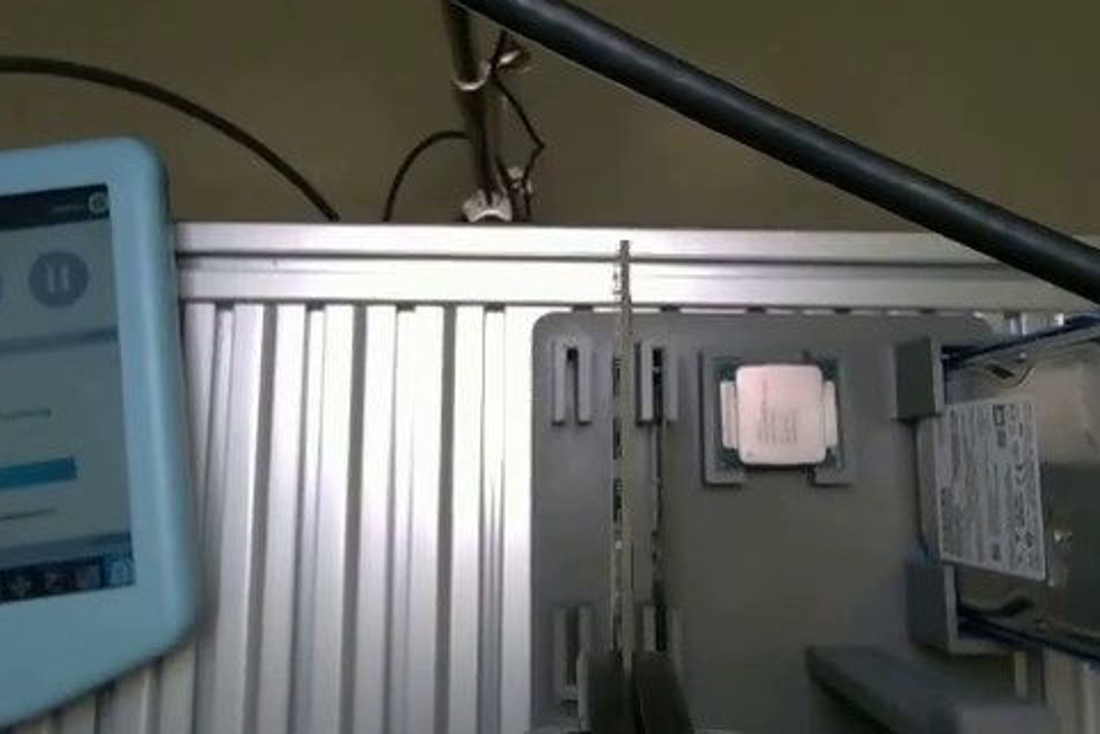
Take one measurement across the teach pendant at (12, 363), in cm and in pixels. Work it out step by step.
True span ≈ 22.4 cm
Edge pixels: (12, 152), (12, 721)
Span in pixels = 721 - 152 = 569 px
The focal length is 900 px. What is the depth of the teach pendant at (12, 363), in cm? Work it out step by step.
Depth = focal length × true span / span in pixels = 900 × 22.4 / 569 = 35.4 cm
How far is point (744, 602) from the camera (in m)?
0.381
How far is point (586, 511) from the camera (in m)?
0.385
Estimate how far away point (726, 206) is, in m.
1.290
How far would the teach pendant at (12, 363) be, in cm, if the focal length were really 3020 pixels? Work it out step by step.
Depth = focal length × true span / span in pixels = 3020 × 22.4 / 569 = 118.9 cm
